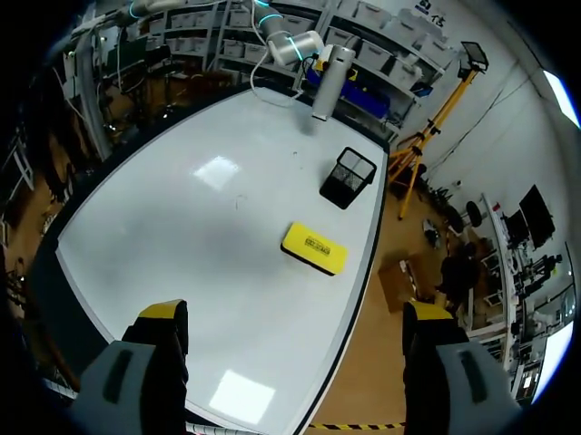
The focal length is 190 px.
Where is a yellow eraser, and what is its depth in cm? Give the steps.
Pixel: (303, 244)
Opposite edges: (287, 234), (343, 265)
Span in the image = √((343 − 287)² + (265 − 234)²) = 64 px
Actual span ≈ 11.0 cm
Distance = focal length × actual span ÷ span in the image = 190 × 11.0 ÷ 64 = 32.7 cm
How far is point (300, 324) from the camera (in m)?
0.264
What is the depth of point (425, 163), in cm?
210.1
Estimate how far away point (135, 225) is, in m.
0.255
